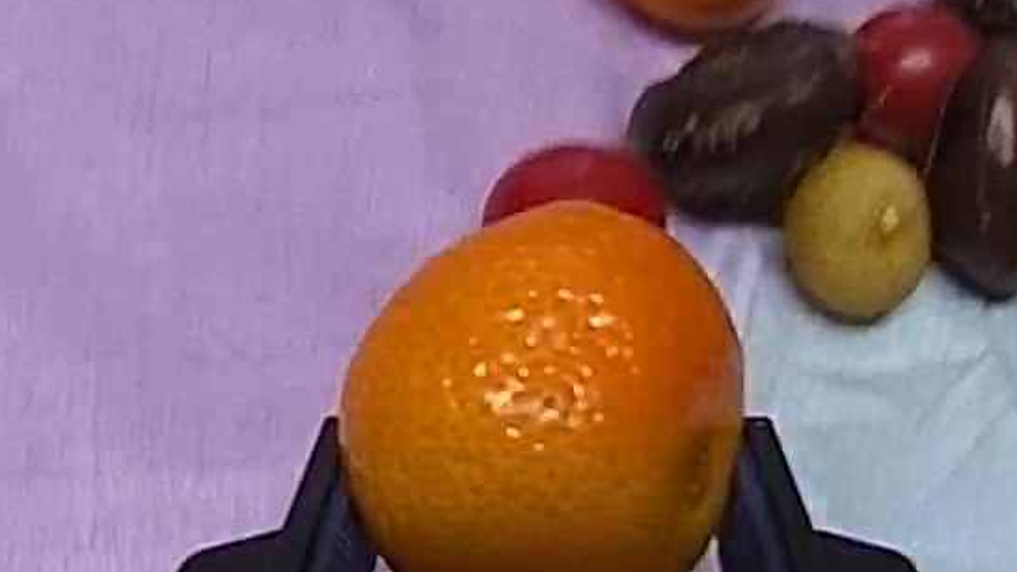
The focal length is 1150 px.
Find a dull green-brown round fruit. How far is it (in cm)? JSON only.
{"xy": [854, 218], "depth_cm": 18.0}
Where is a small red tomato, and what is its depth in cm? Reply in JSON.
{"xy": [583, 168], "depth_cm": 17.7}
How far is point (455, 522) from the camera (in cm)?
9.3
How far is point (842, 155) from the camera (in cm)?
18.6
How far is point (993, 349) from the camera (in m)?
0.19
